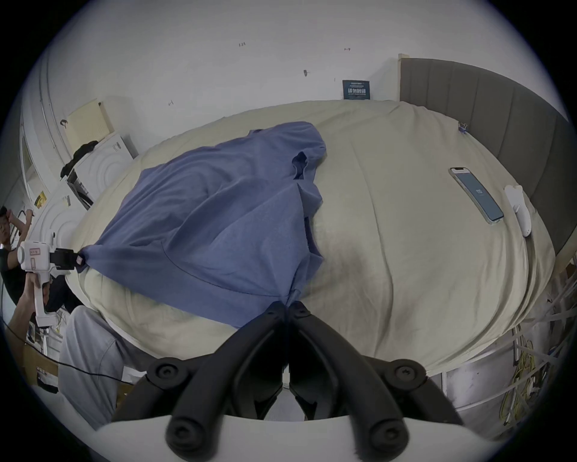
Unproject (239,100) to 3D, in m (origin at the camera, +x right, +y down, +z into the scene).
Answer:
(-0.324, -0.850, 0.869)

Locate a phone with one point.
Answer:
(476,194)

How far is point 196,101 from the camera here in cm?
84.1

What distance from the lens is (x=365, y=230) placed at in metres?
0.190

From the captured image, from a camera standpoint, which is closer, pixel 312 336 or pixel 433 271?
pixel 312 336

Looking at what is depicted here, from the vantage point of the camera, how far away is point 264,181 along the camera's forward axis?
0.878ft

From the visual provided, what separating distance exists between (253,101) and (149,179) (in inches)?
33.47

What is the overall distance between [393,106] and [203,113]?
116.2cm

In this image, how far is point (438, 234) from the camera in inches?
6.47

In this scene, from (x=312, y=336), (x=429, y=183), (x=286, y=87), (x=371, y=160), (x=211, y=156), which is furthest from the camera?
(x=286, y=87)

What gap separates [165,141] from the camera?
0.915 metres

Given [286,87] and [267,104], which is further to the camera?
[267,104]

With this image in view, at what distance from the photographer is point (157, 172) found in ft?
1.351

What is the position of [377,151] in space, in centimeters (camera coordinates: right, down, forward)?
(18.0, -16.2, 29.0)

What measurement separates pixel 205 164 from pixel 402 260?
426 millimetres

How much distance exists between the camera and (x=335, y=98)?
0.838 meters

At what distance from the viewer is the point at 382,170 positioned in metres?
0.253

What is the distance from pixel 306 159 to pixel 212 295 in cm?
24.8
